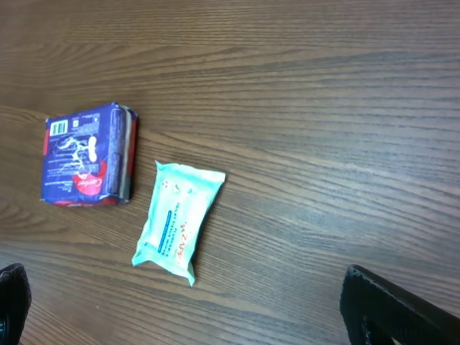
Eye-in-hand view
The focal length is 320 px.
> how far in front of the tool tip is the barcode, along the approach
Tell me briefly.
Looks like 34.4 cm.
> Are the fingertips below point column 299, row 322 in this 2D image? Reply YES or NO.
NO.
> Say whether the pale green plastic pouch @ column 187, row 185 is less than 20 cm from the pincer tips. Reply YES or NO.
NO
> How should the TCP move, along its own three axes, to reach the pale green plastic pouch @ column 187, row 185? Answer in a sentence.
Go 0.3 cm to the right, 10.4 cm down and 25.2 cm forward.
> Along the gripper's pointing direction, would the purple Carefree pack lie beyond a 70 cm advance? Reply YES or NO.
NO
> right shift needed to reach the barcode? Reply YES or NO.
NO
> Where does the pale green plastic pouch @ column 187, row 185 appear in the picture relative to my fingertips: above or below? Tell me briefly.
In the picture, the pale green plastic pouch @ column 187, row 185 is above the fingertips.
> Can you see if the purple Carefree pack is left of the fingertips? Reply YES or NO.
YES
